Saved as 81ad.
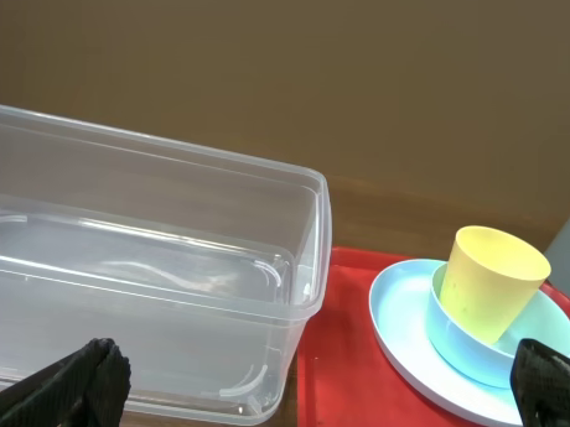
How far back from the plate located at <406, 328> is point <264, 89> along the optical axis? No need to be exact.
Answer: 21 cm
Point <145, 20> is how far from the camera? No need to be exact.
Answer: 52 cm
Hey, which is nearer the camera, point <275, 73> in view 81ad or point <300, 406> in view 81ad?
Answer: Point <300, 406> in view 81ad
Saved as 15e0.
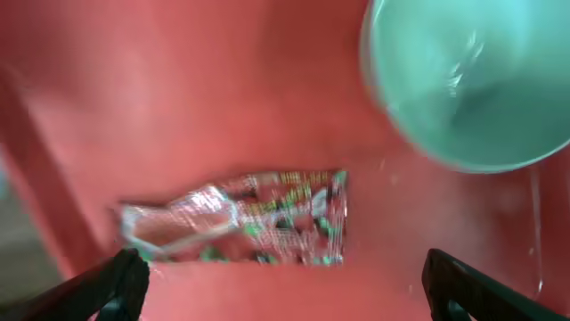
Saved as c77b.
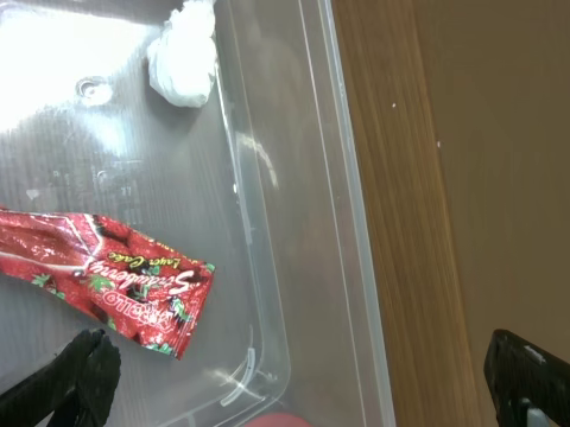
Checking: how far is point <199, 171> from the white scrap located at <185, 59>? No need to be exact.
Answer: 7 cm
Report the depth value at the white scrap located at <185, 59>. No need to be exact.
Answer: 23 cm
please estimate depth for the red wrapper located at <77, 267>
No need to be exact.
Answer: 20 cm
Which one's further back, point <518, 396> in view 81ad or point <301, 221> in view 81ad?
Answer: Point <301, 221> in view 81ad
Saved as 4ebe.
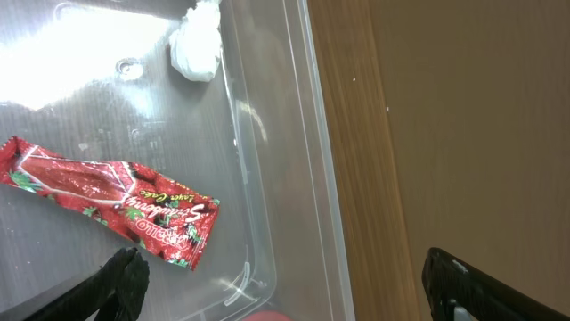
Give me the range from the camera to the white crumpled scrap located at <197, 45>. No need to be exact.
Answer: 23 cm
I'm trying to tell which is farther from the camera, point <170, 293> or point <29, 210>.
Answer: Point <170, 293>
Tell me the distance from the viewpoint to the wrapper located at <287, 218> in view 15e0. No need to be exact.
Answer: 18 cm
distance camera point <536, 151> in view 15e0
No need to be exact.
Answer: 14 cm
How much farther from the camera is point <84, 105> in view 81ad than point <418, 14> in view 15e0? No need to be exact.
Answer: 43 cm
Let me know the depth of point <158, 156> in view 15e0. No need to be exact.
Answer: 16 cm
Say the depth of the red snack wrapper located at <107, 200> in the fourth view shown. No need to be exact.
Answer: 19 cm
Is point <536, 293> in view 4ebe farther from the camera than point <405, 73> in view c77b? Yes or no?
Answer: No
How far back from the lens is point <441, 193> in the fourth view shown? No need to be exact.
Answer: 36 cm
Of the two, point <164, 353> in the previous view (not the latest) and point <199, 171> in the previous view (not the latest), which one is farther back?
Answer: Point <199, 171> in the previous view (not the latest)
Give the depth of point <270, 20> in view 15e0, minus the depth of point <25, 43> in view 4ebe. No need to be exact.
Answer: -3 cm
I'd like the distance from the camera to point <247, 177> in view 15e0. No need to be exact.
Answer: 17 cm
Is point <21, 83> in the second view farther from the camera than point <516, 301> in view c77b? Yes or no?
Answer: No
